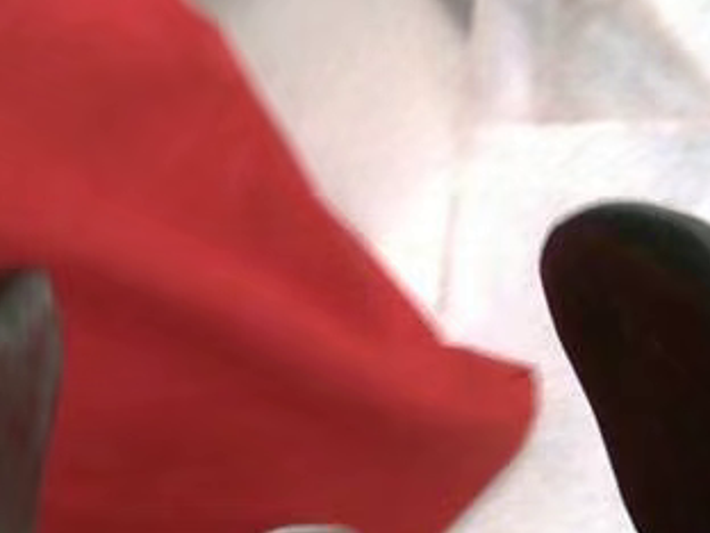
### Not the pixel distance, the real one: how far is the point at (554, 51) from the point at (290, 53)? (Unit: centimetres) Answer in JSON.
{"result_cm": 18.6}

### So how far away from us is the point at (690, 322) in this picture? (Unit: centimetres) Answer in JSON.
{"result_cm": 7.8}

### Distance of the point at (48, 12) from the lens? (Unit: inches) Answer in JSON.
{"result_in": 12.3}

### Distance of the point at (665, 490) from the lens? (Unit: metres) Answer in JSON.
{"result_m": 0.084}

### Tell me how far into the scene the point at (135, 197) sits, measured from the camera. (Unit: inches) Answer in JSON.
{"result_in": 13.3}

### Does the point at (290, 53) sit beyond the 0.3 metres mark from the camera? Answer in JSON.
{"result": true}

